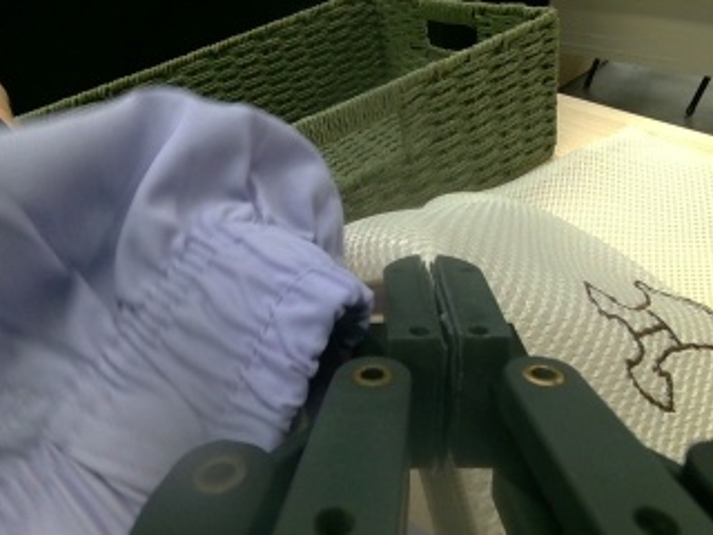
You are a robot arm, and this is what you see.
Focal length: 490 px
What's the z-distance of the spot at <239, 368> from the camera? A rough figure will do. Say it as you would aloud.
Four inches

Distance between the spot at <299, 377> and the spot at <368, 413> please
A rough figure will do. Say it as you would aloud.
One inch

What's the distance between the spot at <239, 368> and the spot at <348, 110>? A rough figure will do. Say it as you would aloud.
Nine inches

From the camera's point of view, which is nearer: the spot at <299, 377> or the spot at <212, 59>?
The spot at <299, 377>

distance camera the spot at <7, 226>
A rough figure will do. Say it as you would aloud.
Four inches

What is the range offset of the spot at <348, 110> behind the spot at <368, 413>? A rough figure will do. Say it as you would aloud.
Nine inches

Depth reading at the spot at <45, 148>? A rough figure will do. Say it as you would aloud.
Four inches

Q: distance between the spot at <212, 59> and the spot at <7, 226>? A rough figure will do. Say it as you would aloud.
Seventeen inches

